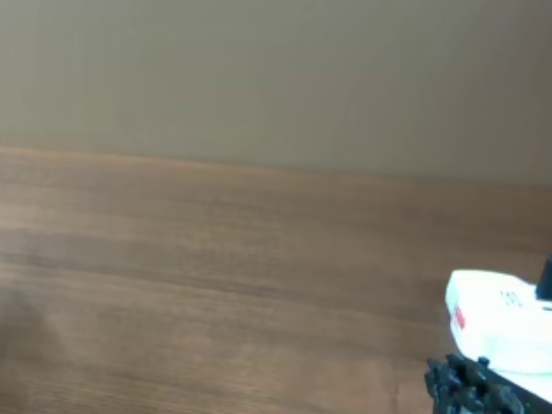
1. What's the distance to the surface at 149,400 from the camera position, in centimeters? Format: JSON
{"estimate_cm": 32.9}
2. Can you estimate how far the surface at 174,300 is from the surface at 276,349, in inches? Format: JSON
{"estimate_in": 3.2}
